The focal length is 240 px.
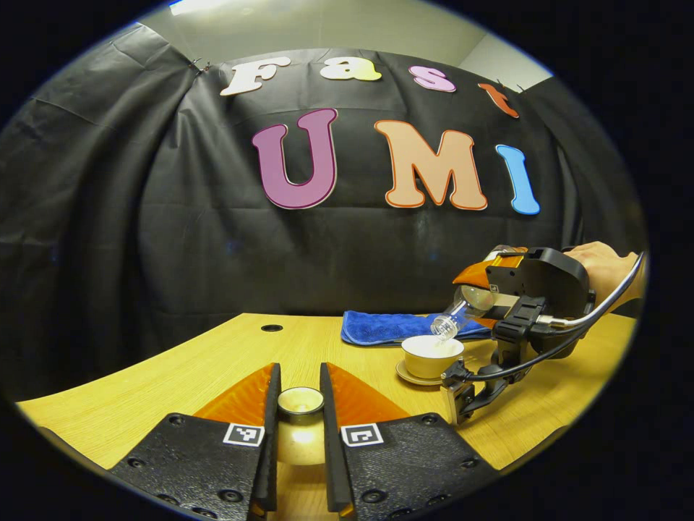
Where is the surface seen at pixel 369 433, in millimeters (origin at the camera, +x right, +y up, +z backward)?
(13, -70, -61)

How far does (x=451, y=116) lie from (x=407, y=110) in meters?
0.162

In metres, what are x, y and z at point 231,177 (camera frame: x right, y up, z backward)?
(-0.345, 0.298, -0.609)

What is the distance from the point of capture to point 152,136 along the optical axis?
16.52 inches

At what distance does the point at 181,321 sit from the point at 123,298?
0.643ft

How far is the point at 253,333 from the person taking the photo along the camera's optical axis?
472 mm

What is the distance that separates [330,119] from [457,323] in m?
0.554

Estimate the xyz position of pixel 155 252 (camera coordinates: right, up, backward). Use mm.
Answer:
(-503, 26, -458)

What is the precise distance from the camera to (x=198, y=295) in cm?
56.3

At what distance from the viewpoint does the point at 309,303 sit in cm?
66.0

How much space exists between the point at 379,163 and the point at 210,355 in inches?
25.92

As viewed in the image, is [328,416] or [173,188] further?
[173,188]

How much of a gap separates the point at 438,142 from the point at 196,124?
0.807 m

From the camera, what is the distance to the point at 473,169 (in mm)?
596

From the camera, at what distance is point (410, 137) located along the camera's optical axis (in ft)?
1.888

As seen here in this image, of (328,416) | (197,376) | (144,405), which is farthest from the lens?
(197,376)

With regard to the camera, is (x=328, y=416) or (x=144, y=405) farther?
(x=144, y=405)

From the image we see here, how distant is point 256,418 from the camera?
0.230 feet

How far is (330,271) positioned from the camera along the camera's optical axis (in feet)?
2.135

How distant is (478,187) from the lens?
1.977 feet

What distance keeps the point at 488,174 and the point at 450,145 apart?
0.162 meters

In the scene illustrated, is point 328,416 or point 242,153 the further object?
point 242,153

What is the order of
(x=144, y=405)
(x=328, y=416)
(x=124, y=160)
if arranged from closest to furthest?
1. (x=328, y=416)
2. (x=144, y=405)
3. (x=124, y=160)
